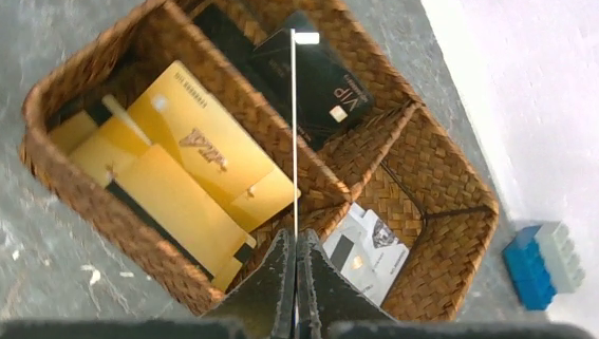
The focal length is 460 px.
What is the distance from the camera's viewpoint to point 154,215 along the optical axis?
10.82 inches

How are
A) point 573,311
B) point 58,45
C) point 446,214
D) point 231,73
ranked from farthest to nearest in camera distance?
point 573,311 → point 446,214 → point 58,45 → point 231,73

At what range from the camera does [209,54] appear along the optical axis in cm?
24.1

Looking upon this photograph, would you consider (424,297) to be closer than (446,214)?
Yes

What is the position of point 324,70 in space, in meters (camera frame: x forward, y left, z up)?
(0.329, -0.018, 0.071)

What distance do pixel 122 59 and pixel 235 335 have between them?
10.81 inches

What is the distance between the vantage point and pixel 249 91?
0.247 m

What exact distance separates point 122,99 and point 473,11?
0.346 m

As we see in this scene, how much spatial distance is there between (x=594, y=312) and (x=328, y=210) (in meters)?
0.353

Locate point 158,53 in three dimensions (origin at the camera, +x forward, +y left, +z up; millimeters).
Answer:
(271, 83, 68)

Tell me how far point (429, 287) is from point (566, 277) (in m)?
0.195

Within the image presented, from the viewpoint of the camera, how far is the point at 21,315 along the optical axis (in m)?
0.240

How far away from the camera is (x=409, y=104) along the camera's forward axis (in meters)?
0.316

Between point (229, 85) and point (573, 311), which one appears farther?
point (573, 311)

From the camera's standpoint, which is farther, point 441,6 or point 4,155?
point 441,6

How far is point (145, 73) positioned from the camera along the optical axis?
0.294 meters

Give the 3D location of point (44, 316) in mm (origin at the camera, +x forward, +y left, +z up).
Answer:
(245, 139, -80)

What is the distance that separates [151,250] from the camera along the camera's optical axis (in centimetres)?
22.3

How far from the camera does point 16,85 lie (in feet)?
0.855

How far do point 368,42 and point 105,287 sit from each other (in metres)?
0.223

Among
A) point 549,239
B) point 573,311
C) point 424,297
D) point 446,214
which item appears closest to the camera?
point 424,297

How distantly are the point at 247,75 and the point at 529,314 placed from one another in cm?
36.6

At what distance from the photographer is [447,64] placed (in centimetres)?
46.8
